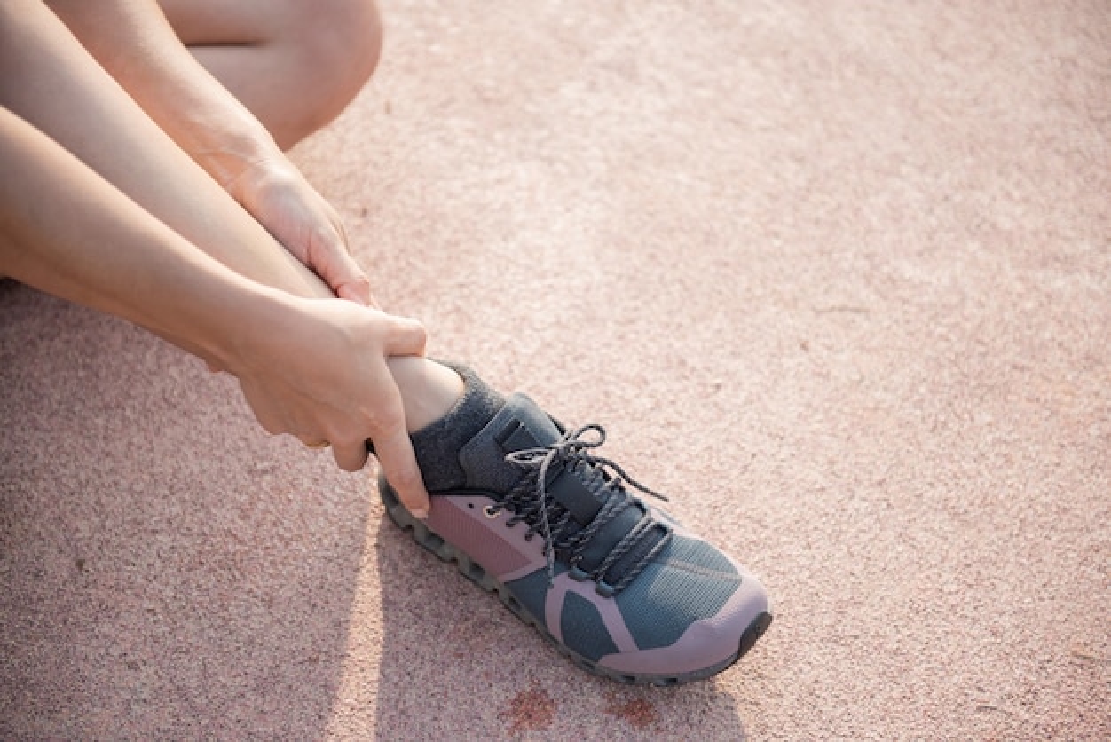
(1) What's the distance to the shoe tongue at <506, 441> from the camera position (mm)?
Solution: 806
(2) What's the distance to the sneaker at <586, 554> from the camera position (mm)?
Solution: 820
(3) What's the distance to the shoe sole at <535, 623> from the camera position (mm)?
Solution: 835
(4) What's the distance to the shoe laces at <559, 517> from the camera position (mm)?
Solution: 822
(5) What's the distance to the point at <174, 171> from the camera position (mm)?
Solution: 754
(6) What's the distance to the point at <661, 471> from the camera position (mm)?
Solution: 918
